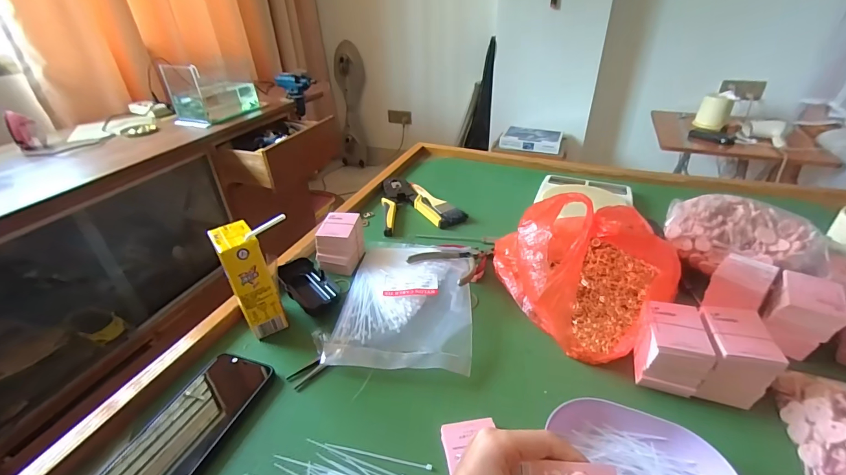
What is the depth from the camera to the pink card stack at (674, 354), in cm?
38.8
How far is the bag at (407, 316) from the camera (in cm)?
49.8
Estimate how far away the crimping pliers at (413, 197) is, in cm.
71.0
